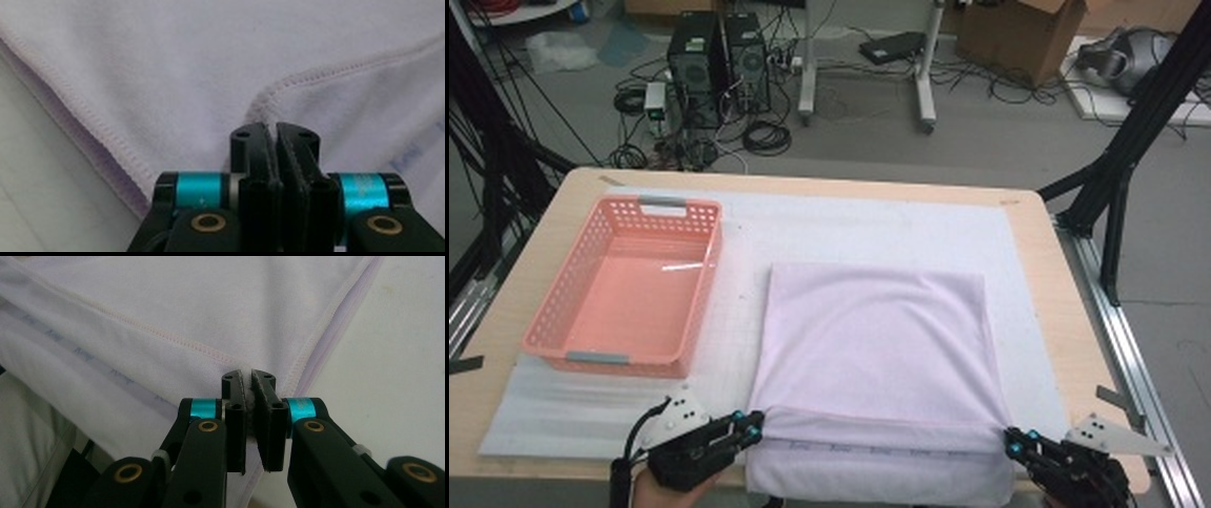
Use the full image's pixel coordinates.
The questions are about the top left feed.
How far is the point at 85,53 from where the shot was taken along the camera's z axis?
17.4cm

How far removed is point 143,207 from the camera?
13.2 cm

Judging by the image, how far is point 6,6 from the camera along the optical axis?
187 mm

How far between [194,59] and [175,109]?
0.117ft

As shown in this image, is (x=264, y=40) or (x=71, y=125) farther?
(x=264, y=40)

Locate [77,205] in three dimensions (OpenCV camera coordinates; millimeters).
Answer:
(-49, 27, 137)

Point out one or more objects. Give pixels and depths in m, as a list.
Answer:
- hemmed cloth (228, 17): 0.223 m

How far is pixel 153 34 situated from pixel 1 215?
103mm

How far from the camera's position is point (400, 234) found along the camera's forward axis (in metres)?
0.066

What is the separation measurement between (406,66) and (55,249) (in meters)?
0.175

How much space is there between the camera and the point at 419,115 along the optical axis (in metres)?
0.191

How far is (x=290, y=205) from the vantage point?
8.3 cm

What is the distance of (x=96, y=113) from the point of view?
149 millimetres

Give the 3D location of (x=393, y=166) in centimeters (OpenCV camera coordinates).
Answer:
(7.5, 1.8, 17.6)

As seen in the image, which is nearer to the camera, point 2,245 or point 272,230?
point 272,230

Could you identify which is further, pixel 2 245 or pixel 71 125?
pixel 71 125

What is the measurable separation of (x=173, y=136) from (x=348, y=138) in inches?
2.85

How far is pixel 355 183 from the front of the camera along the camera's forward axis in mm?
80
